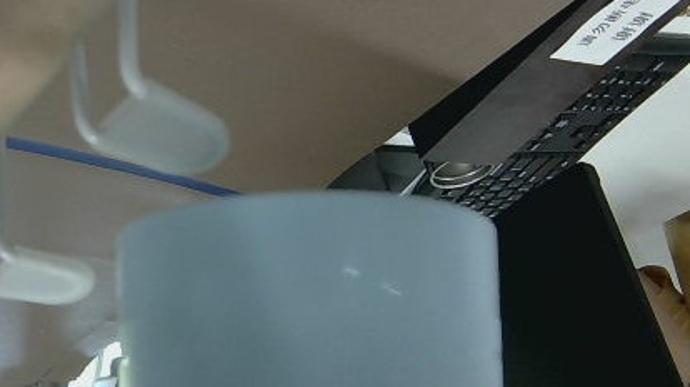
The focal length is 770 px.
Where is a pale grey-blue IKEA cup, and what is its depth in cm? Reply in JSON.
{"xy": [310, 336], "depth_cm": 12.3}
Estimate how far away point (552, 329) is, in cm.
49.7
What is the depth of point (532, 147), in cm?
71.7
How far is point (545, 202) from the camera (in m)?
0.513
